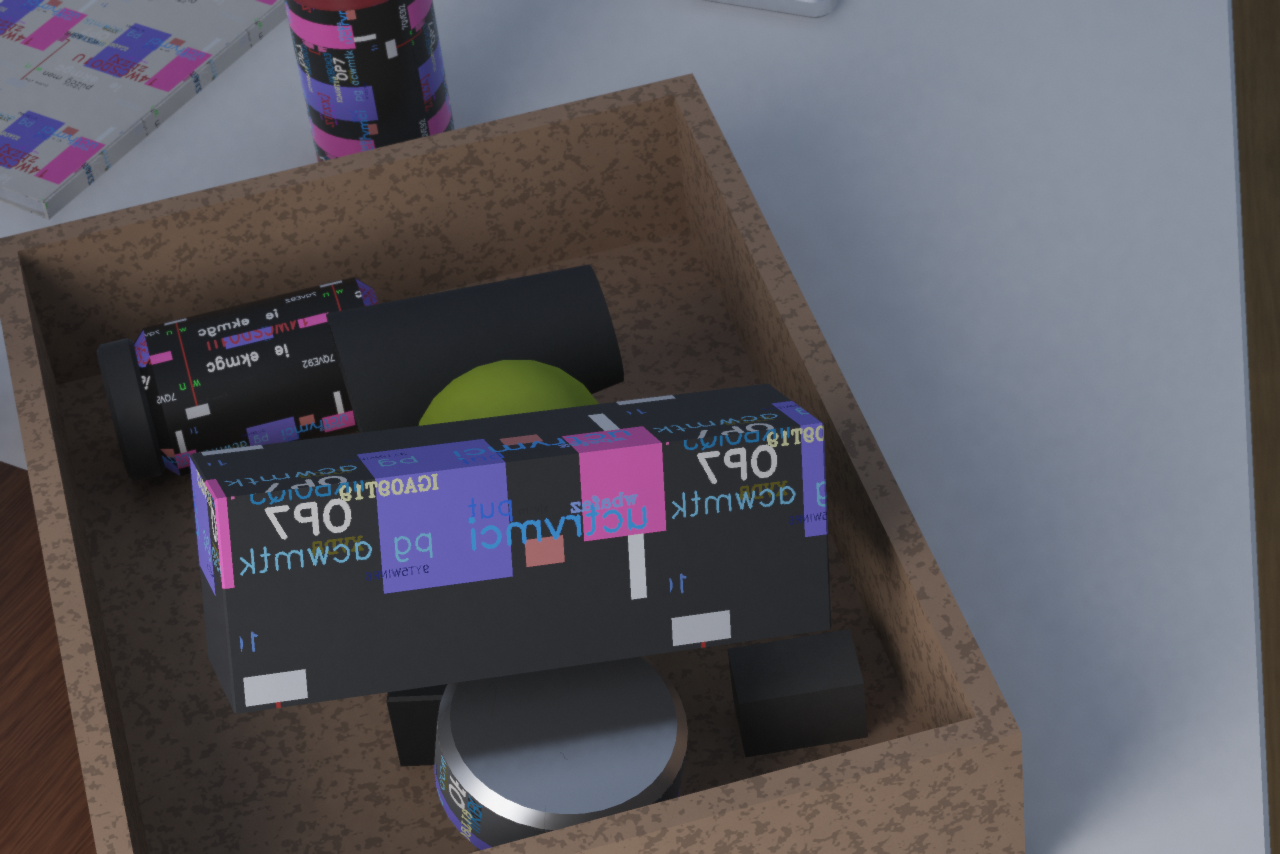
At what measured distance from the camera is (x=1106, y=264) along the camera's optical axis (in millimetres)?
1333

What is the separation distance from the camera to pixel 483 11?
1.521 meters

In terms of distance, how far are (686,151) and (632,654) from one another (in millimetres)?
326

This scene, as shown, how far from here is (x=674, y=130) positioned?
1338 millimetres

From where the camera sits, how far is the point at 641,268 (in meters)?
1.357

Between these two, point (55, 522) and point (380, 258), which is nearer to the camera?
point (55, 522)

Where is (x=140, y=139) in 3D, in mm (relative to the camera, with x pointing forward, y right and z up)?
(1468, -230, 133)

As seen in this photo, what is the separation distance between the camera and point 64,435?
129.3 cm

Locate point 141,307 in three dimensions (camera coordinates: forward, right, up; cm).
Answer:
(132.4, -20.7, 5.0)

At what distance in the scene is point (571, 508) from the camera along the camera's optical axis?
1047 millimetres

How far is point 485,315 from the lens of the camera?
1.191m

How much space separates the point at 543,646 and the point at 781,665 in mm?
114

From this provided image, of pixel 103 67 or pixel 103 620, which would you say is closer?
pixel 103 620

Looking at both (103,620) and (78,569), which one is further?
(103,620)

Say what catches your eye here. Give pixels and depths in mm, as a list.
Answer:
- jar (230, 379): 1247 mm
- can (557, 748): 1066 mm

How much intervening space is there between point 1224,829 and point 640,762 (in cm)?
20.6

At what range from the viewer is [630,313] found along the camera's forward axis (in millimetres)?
1335

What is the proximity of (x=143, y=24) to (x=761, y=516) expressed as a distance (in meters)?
0.580
